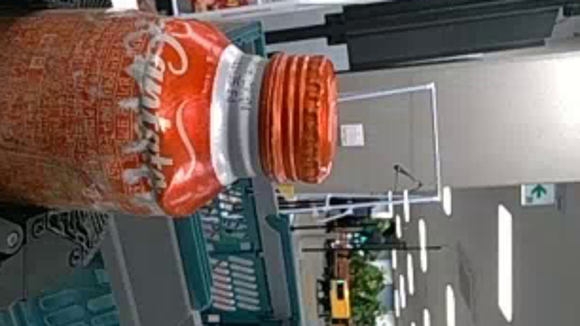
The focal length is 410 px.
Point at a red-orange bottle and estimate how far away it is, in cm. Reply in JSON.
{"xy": [71, 108], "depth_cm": 11.7}
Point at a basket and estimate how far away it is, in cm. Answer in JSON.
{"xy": [235, 260], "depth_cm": 58.7}
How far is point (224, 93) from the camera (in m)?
0.12
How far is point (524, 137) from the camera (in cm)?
214.4
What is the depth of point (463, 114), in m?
2.18
